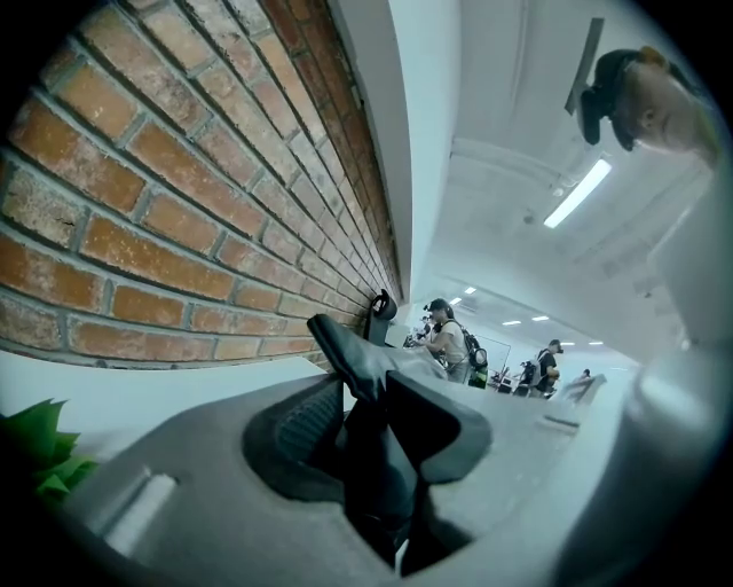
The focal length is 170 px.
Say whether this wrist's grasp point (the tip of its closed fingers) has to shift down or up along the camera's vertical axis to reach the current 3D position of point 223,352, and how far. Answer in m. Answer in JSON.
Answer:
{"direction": "down", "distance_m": 0.065}

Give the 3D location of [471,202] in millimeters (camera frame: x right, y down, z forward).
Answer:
(1598, -1350, 2233)

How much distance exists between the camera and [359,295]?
858mm

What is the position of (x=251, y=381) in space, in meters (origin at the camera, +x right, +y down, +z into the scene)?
(-0.240, 0.189, 0.299)

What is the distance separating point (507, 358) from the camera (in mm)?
4273

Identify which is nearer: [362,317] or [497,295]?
[362,317]

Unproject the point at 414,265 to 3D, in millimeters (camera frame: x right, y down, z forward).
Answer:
(385, -206, 1361)

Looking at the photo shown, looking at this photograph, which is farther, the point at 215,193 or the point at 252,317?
the point at 252,317

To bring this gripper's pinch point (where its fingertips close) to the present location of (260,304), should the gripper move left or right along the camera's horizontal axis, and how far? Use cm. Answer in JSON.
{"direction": "left", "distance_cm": 22.6}

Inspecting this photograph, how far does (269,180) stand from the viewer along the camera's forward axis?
0.798 ft

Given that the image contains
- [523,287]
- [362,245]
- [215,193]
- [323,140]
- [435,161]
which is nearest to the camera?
[215,193]

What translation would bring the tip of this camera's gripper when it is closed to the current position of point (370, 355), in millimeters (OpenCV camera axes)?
(-5, -8, 6)

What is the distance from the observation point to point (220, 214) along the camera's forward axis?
195 mm

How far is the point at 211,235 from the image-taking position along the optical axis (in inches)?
7.61

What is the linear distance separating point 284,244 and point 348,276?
355mm

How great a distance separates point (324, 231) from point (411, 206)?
1.304 ft

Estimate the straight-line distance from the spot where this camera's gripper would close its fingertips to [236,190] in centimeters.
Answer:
30.0

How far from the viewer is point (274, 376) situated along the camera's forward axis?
361mm

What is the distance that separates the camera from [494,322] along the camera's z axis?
4.568 meters

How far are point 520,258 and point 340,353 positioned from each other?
378.9 cm

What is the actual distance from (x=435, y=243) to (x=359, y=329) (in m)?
2.491

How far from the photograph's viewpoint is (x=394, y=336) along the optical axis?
1658 mm

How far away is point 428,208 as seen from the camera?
3.542 ft

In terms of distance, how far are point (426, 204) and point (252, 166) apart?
0.952 m

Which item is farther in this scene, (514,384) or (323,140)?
(514,384)

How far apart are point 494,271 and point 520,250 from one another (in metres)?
0.765

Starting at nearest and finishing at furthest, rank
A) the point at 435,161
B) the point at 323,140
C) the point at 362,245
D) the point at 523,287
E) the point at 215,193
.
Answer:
the point at 215,193 < the point at 323,140 < the point at 362,245 < the point at 435,161 < the point at 523,287
